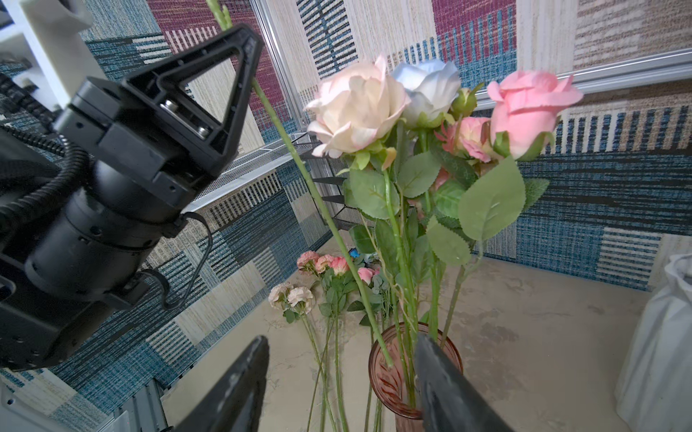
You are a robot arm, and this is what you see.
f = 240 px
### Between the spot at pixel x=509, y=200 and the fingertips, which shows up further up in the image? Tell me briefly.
The spot at pixel x=509, y=200 is further up in the image.

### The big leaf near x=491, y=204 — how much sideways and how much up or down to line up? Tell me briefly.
11.9 centimeters right and 0.7 centimeters up in the tool frame.

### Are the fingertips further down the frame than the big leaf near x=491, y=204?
Yes.

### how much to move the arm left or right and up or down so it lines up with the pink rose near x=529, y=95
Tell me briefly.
Roughly 12.5 centimeters right and 8.2 centimeters up.

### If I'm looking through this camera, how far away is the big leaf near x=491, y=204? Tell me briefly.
Estimated at 19.6 centimeters.

